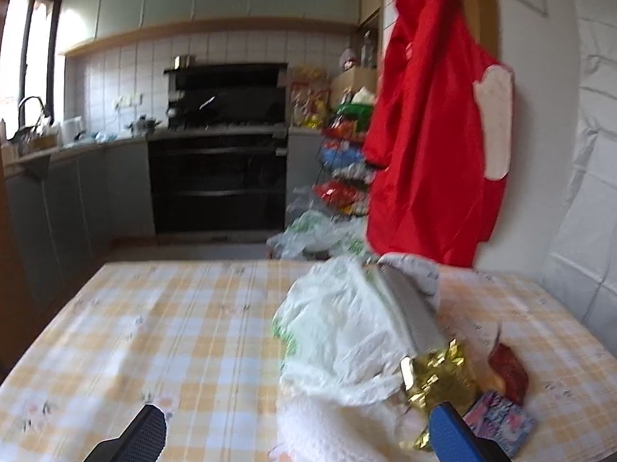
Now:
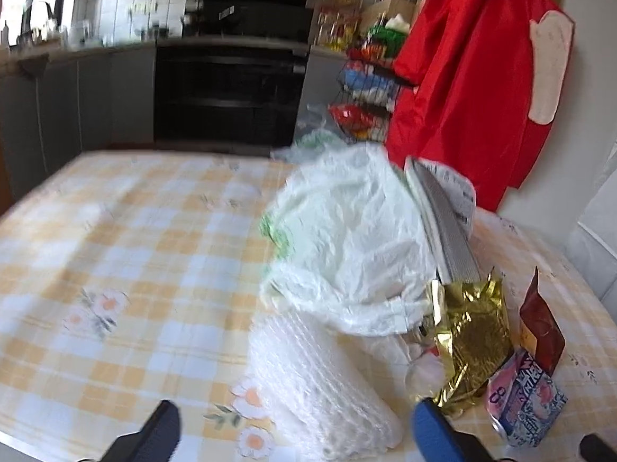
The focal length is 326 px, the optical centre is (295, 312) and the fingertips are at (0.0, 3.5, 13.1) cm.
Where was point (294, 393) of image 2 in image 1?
[313, 451]
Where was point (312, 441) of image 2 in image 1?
out of view
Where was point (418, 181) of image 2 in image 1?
[385, 282]
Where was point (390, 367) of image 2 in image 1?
[382, 423]
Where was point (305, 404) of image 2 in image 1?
[320, 457]
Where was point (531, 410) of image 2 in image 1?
[501, 437]
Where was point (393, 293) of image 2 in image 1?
[377, 371]
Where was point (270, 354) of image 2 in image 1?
[293, 427]
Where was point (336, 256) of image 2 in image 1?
[331, 351]
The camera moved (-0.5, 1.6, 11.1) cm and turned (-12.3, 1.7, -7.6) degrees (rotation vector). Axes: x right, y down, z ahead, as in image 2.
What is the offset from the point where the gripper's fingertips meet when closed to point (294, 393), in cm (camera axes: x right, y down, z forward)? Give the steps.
Same point in image 1: (313, 451)
Lens distortion: too large to triangulate
Estimated depth ≈ 21.2 cm
Right of the camera = (x - centre x) * depth / focal length = (294 - 295) * 21.2 / 326 = -0.1 cm
Down from the camera = (y - centre y) * depth / focal length = (393 - 312) * 21.2 / 326 = 5.3 cm
Offset = (right, down, depth) - fingertips = (-0.1, 5.3, 21.2) - (0.0, 3.5, 13.1) = (-0.1, 1.8, 8.1) cm
Between the fingers? no
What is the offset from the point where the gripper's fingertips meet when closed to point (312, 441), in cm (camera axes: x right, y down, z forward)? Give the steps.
Same point in image 1: out of view, so can't triangulate
Estimated depth ≈ 19.8 cm
Right of the camera ≈ 1.1 cm
Down from the camera ≈ 8.3 cm
Offset = (right, down, depth) - fingertips = (1.1, 8.3, 19.8) - (0.0, 3.5, 13.1) = (1.1, 4.8, 6.7) cm
Between the fingers? no
